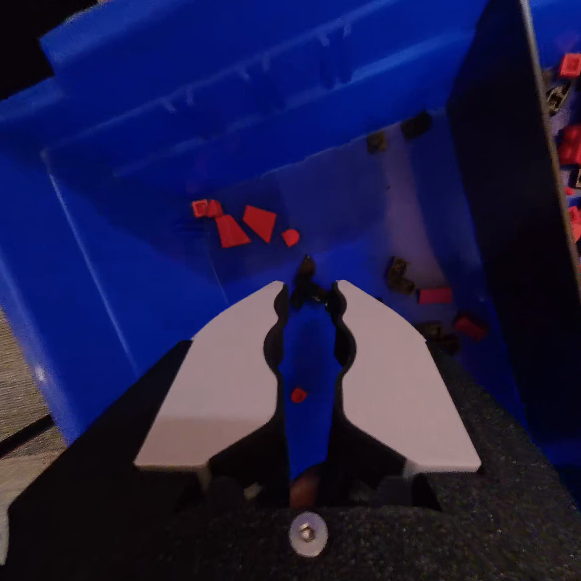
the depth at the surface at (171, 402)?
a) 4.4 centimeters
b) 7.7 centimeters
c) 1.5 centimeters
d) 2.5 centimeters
b) 7.7 centimeters
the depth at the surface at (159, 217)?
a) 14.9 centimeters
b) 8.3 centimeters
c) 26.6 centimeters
a) 14.9 centimeters
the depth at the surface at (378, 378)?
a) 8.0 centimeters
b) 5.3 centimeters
a) 8.0 centimeters
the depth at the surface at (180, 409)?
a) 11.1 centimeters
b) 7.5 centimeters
b) 7.5 centimeters
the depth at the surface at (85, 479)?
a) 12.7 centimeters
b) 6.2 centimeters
b) 6.2 centimeters
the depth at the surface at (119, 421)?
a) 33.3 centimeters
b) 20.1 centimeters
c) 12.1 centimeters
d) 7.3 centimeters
d) 7.3 centimeters
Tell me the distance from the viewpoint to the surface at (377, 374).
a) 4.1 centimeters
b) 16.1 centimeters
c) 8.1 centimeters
c) 8.1 centimeters
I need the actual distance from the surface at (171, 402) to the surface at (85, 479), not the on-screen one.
2.0 centimeters
